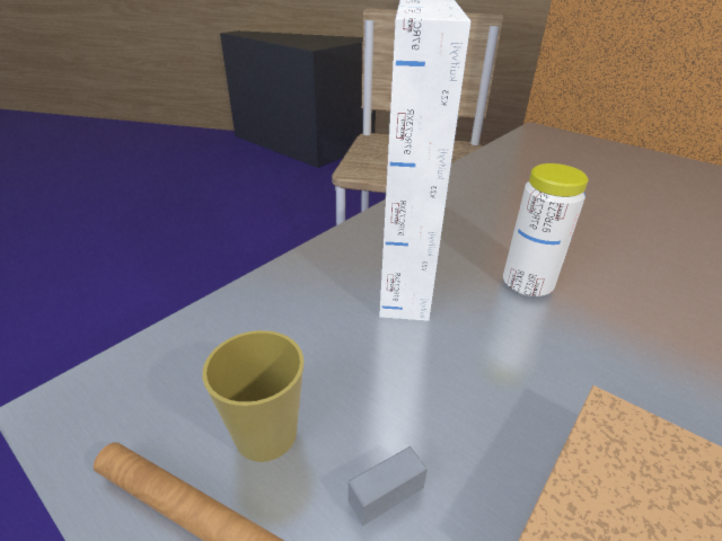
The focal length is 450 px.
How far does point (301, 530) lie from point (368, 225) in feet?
1.454

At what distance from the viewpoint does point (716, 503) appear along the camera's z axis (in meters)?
0.293

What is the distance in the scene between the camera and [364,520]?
1.066ft

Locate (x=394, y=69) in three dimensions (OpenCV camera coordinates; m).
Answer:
(0.027, -0.161, 0.361)

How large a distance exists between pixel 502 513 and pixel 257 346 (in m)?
0.229

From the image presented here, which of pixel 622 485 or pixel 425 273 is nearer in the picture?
pixel 622 485

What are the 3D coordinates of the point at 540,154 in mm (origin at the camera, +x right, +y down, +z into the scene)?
(372, -239, 935)

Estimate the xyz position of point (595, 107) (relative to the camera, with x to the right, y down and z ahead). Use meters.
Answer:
(0.521, -0.363, 1.006)

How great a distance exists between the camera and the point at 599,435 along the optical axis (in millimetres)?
333

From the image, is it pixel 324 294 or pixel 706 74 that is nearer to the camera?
pixel 324 294

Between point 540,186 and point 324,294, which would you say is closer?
point 540,186

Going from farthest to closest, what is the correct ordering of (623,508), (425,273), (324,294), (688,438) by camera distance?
(324,294) > (425,273) > (688,438) > (623,508)

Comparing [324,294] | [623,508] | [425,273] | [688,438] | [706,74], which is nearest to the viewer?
[623,508]

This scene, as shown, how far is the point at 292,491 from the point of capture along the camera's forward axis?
350 millimetres

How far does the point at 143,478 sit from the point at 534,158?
0.867m

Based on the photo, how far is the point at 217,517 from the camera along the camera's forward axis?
12.14 inches

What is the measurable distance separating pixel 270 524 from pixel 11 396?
126.3cm

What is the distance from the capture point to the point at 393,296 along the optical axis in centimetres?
49.7

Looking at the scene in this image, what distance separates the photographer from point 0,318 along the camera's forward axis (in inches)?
58.02

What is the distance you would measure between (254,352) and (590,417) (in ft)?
0.885

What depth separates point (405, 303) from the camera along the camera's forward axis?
50.0 centimetres

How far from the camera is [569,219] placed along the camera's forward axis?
48.4cm

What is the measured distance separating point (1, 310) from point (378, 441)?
5.411ft
